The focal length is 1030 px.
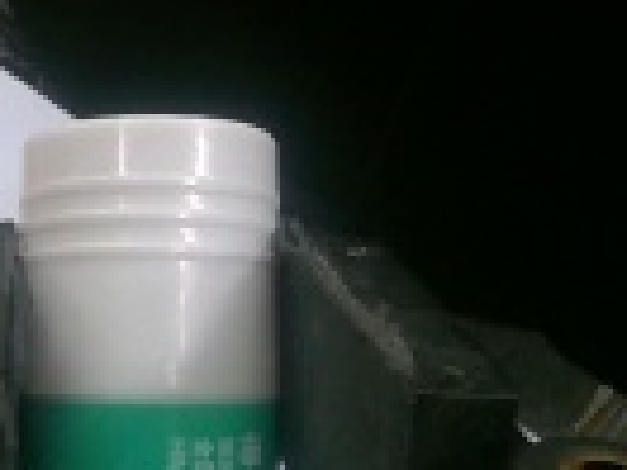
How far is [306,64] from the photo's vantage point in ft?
3.52

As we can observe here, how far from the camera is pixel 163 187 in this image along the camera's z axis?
3.36 inches

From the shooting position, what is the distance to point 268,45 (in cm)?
109.1

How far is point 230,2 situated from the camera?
3.606ft

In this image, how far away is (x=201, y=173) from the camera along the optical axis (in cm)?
8.6

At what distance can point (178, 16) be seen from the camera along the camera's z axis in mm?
1153

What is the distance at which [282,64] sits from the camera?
1089 millimetres
